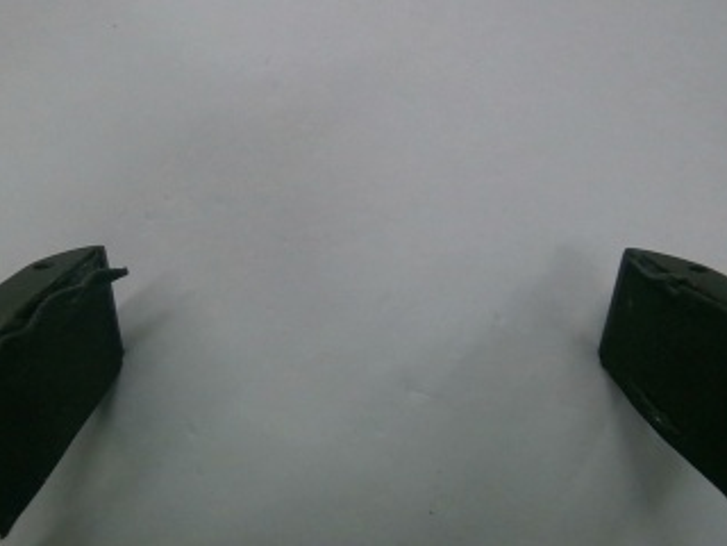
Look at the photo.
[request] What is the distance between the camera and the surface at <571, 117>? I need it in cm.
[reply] 12.2 centimetres.
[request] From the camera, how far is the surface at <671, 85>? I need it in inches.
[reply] 5.0 inches.
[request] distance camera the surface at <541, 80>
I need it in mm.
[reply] 126 millimetres.
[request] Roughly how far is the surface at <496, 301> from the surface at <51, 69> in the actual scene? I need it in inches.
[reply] 4.7 inches.
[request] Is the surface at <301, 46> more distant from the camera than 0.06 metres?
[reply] Yes.
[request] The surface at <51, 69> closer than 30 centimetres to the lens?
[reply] Yes.
